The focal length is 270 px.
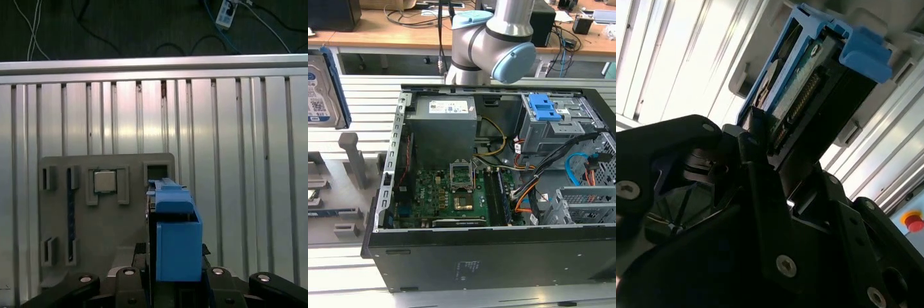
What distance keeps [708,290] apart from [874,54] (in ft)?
0.30

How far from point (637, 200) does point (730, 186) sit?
0.148 ft

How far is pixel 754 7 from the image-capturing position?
0.33 m

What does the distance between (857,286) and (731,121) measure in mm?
370

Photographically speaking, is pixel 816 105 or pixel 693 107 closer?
pixel 816 105

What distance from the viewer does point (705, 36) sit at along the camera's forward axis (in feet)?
1.15

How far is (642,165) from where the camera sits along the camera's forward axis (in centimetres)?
7.7

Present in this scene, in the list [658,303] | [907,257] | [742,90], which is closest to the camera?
[658,303]

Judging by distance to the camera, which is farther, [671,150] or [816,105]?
[816,105]

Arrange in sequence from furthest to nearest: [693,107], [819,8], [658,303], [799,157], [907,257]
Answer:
1. [693,107]
2. [819,8]
3. [799,157]
4. [907,257]
5. [658,303]

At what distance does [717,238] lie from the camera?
72 millimetres

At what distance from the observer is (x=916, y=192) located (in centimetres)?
46.9

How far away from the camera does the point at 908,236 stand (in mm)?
510

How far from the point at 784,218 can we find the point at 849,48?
6.4 centimetres

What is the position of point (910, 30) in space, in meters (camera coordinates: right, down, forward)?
(0.175, -0.155, 0.337)

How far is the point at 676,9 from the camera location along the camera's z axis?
1.093ft

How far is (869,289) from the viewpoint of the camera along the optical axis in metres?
0.07

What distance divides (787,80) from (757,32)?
9.22 inches

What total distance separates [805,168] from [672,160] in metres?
0.06

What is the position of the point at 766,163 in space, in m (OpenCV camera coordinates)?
(-0.002, 0.004, 0.108)

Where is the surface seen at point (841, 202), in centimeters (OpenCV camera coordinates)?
(2.7, 1.8, 10.4)

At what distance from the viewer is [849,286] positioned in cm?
7.1

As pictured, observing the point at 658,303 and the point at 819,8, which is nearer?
the point at 658,303
